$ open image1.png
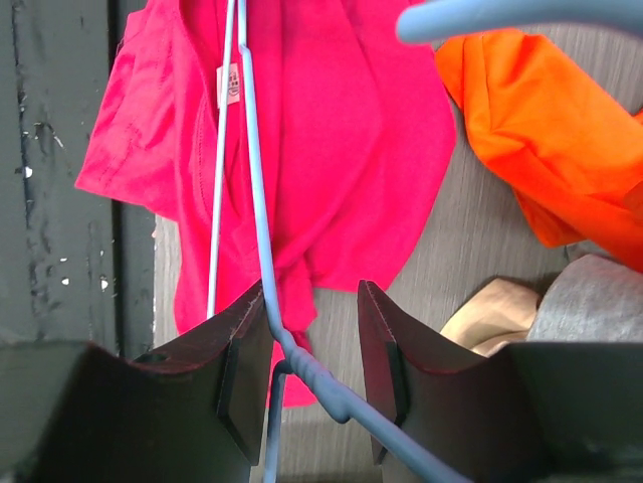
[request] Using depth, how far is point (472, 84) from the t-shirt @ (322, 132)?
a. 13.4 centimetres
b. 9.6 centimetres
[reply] a.
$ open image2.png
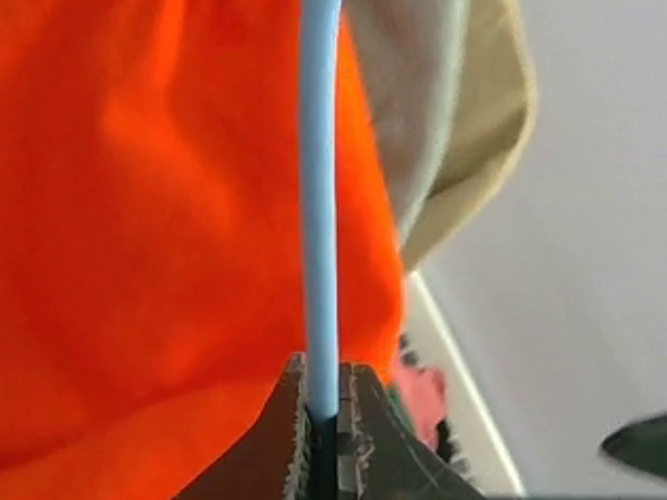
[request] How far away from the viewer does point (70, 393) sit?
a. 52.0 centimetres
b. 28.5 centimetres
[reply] b.
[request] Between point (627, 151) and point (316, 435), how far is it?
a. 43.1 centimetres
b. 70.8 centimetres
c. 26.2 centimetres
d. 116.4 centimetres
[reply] b.
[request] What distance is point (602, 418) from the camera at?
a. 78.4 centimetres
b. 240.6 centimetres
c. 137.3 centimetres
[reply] a.
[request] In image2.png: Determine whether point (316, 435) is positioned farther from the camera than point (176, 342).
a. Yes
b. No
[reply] b.
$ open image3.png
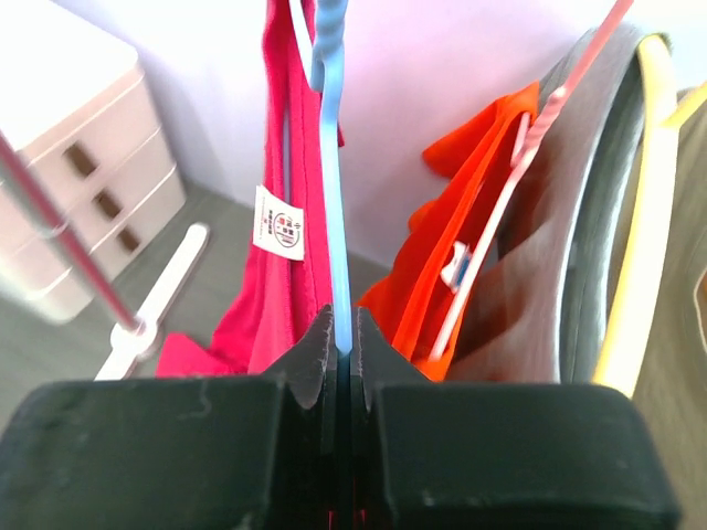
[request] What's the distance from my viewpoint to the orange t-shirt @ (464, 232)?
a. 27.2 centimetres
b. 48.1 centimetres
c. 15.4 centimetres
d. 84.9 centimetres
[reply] a.
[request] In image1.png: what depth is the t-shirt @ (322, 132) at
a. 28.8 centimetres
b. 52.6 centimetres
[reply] a.
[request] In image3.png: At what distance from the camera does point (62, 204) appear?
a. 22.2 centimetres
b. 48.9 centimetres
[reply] b.
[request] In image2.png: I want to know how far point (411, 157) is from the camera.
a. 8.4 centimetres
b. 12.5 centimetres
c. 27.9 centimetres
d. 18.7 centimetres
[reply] c.
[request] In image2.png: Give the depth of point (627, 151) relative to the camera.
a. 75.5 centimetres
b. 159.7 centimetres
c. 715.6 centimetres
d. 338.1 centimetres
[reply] a.
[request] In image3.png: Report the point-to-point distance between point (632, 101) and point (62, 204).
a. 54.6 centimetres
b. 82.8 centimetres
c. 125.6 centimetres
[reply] a.
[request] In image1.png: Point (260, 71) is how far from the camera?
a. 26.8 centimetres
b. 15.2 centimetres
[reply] a.
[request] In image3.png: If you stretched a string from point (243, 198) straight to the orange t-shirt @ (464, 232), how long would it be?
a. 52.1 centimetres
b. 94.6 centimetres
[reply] a.
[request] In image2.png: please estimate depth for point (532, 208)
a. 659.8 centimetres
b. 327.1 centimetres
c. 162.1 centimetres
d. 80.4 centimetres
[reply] d.
